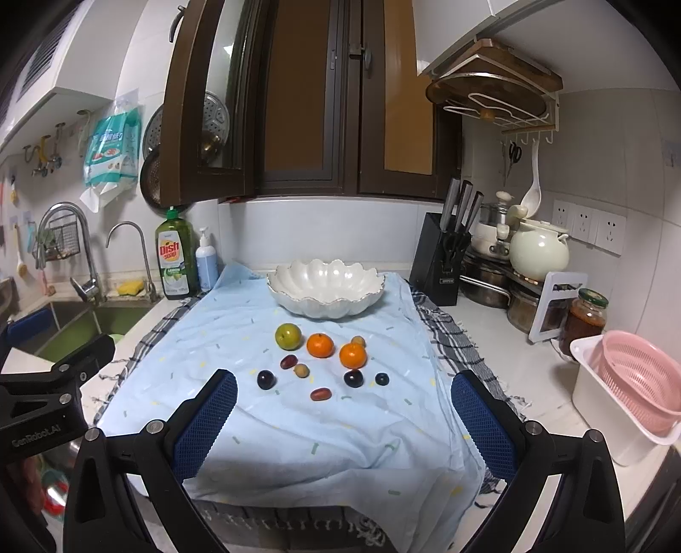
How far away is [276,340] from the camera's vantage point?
447 millimetres

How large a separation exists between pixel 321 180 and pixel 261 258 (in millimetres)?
324

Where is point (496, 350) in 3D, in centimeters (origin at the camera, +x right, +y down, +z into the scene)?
(30.9, 11.6, 45.9)

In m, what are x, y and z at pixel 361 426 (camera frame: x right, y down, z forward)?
(0.020, 0.162, 0.289)

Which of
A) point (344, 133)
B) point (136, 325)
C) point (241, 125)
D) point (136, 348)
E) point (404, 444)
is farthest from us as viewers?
point (344, 133)

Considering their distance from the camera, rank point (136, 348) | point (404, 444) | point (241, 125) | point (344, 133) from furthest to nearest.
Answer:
point (344, 133)
point (241, 125)
point (136, 348)
point (404, 444)

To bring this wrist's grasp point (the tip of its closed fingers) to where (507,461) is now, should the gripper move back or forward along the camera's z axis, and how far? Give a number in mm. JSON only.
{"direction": "back", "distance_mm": 71}

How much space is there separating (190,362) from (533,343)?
692 millimetres

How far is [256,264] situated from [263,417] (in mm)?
529

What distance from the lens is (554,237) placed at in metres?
0.415

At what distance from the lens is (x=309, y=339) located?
0.441m

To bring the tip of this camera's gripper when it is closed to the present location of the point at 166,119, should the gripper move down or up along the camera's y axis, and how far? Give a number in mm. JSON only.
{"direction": "up", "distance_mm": 366}

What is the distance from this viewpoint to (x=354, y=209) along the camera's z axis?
71.4cm

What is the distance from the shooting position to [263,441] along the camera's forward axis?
0.263m

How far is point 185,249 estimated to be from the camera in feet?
1.969

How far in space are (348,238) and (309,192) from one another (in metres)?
0.213

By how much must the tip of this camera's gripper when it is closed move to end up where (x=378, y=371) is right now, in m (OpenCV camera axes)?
(0.054, 0.089, 0.276)

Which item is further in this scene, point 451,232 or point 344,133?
point 344,133

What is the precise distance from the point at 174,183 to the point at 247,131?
323mm

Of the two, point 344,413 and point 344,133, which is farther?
point 344,133

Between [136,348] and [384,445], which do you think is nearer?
[384,445]

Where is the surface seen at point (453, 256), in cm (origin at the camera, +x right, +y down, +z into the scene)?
(26.6, -8.8, 59.5)

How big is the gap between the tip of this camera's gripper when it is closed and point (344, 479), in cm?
18.8

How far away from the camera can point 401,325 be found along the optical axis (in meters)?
0.530

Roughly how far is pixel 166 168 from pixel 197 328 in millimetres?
333

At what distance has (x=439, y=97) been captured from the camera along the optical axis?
1.682ft

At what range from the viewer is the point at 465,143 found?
2.281 ft
